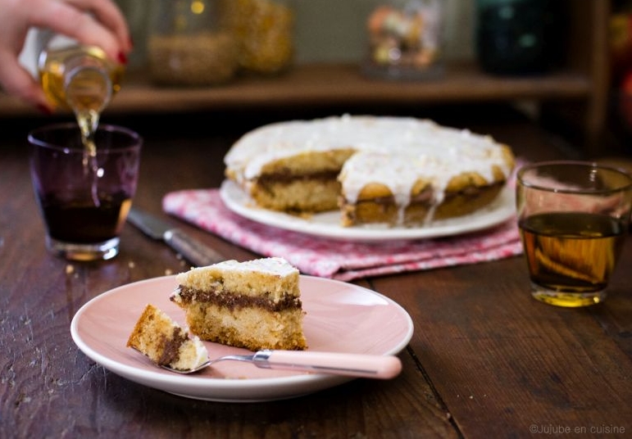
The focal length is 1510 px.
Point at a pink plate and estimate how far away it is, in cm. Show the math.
Position in the image: (233, 378)
Edge pixels: (78, 344), (410, 334)
Apparent span = √((410 - 78)² + (344 - 334)²) = 332 px
True span ≈ 19.4 cm
Depth = focal length · true span / apparent span = 1510 · 19.4 / 332 = 88.2 cm
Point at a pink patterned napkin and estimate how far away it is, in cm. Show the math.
Position in the image: (342, 251)
Edge pixels: (162, 206), (519, 253)
Apparent span = √((519 - 162)² + (253 - 206)²) = 360 px
True span ≈ 26.5 cm
Depth = focal length · true span / apparent span = 1510 · 26.5 / 360 = 111.2 cm
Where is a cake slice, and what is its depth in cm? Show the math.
Position in the image: (244, 304)
Edge pixels: (174, 292), (303, 314)
Apparent span = √((303 - 174)² + (314 - 292)²) = 131 px
True span ≈ 7.7 cm
Depth = focal length · true span / apparent span = 1510 · 7.7 / 131 = 88.8 cm
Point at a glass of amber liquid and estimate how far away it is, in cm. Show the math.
Position in the image: (84, 187)
Edge pixels: (75, 124), (84, 260)
Apparent span = √((84 - 75)² + (260 - 124)²) = 136 px
True span ≈ 9.8 cm
Depth = focal length · true span / apparent span = 1510 · 9.8 / 136 = 108.8 cm
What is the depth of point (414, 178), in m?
1.118
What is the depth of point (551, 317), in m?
0.976
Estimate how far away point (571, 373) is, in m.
0.886
